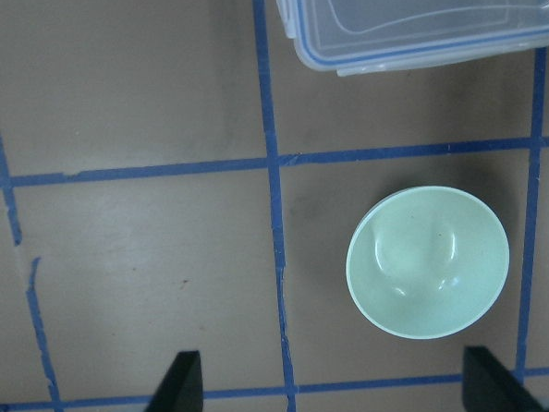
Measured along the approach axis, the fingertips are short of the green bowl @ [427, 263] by 24.4 centimetres.
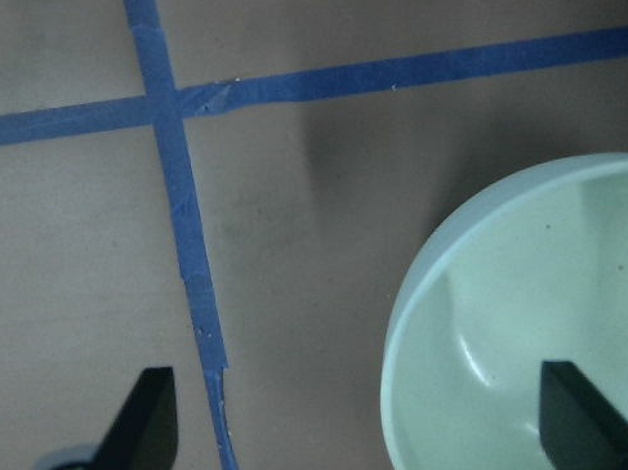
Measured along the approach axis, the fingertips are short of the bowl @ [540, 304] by 5.6 centimetres.
